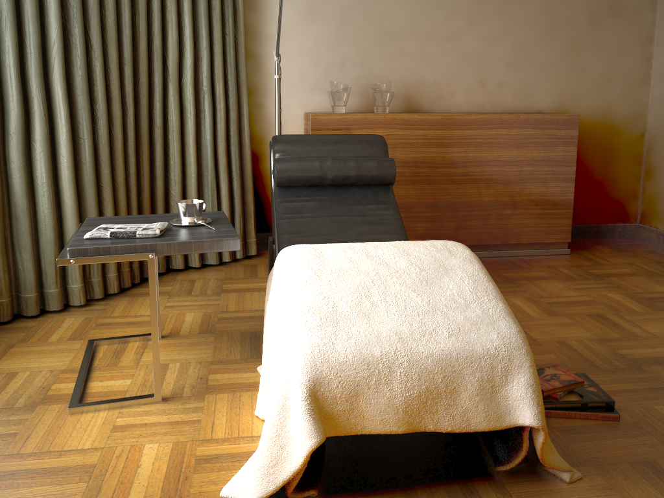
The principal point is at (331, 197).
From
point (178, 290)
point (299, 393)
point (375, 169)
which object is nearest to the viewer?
point (299, 393)

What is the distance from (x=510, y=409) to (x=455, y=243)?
0.58 metres

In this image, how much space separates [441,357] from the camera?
4.51 ft

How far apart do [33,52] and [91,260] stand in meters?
1.21

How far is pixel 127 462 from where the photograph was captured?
5.01 feet

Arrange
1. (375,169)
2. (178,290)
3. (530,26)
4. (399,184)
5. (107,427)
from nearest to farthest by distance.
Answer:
(107,427), (375,169), (178,290), (399,184), (530,26)

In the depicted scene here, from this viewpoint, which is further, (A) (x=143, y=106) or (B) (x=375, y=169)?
(A) (x=143, y=106)

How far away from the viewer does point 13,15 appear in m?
2.35

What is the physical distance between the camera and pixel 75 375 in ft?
6.62

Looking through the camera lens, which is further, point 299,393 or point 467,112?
point 467,112

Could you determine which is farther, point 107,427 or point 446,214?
point 446,214

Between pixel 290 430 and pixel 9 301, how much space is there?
1729mm

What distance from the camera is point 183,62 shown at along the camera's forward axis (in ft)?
10.3

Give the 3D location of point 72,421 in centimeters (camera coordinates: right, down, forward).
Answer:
(-78, 67, 173)

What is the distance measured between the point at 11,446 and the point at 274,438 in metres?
0.81

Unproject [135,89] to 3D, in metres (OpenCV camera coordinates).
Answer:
(-1.01, -0.56, 2.94)

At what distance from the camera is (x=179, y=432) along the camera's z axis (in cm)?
167

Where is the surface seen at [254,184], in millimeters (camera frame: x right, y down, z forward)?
(-510, -85, 3772)

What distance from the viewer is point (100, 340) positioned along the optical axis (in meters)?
2.27

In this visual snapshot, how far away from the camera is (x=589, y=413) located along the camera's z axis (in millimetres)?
1740

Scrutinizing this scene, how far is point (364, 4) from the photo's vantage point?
3686 millimetres

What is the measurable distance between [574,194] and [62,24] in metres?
3.41

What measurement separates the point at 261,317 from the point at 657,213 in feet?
9.82
